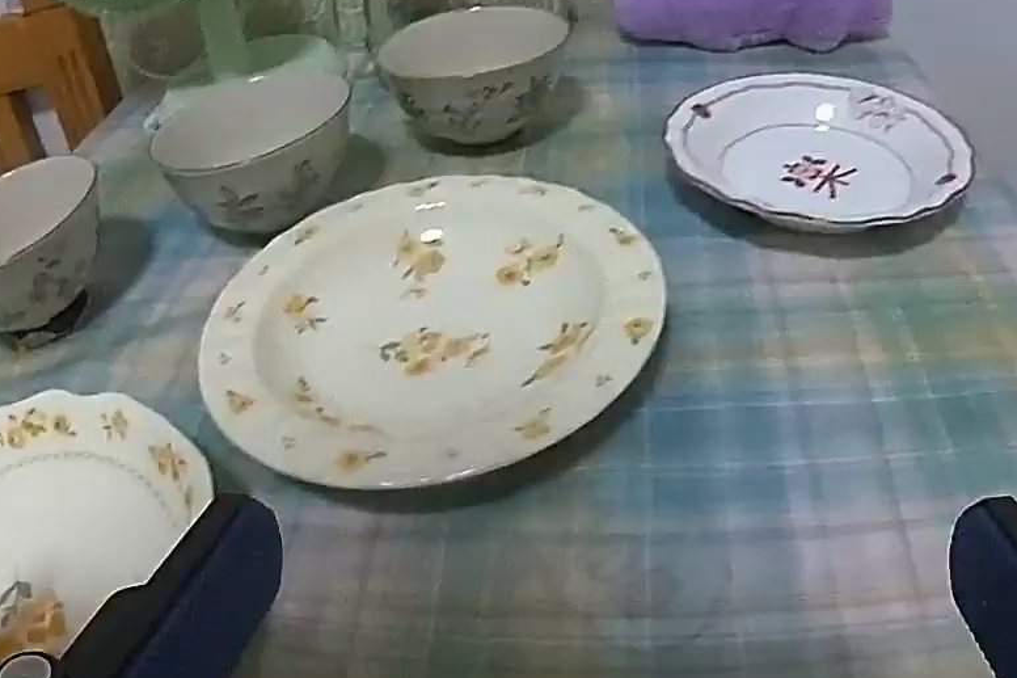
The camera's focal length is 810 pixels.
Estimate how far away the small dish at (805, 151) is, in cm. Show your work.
Actual size ≈ 17.4 cm
Opposite edges: (664, 134), (973, 172)
Size in the image = sqrt((973 - 664)^2 + (172 - 134)^2) = 311 px
Depth = focal length * actual size / size in the image = 810 * 17.4 / 311 = 45.3 cm
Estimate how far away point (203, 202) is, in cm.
40.3
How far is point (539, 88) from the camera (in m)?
0.483
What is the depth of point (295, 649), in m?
0.242
